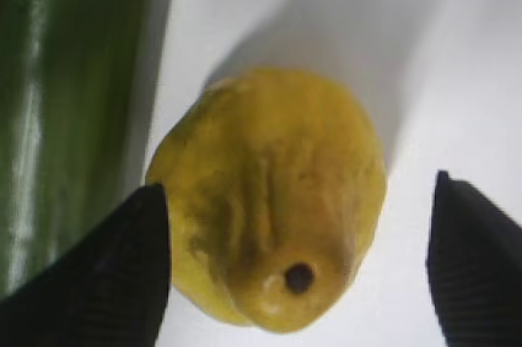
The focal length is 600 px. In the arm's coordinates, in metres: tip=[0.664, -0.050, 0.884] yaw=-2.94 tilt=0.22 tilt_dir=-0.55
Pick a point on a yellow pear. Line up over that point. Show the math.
Yellow pear: at (270, 172)
Spot straight below the gripper: (319, 154)
Offset right in the image ≈ -0.012 m
Offset up in the image ≈ -0.003 m
Image right, in the arm's axes = (cos(yaw), sin(yaw)) = (cos(-2.94), sin(-2.94)) = (-0.980, -0.200)
Image up, in the arm's axes = (-sin(yaw), cos(yaw)) = (0.200, -0.980)
Move = offset right × image right + offset up × image up = -0.012 × (-0.980, -0.200) + (-0.003) × (0.200, -0.980) = (0.011, 0.005) m
Goal = tip + move = (0.664, -0.050) + (0.011, 0.005) = (0.675, -0.045) m
Length of the move = √(0.011² + 0.005²) = 0.012 m
Lined up before moving (within 0.02 m)? 0.012 < 0.02, so yes
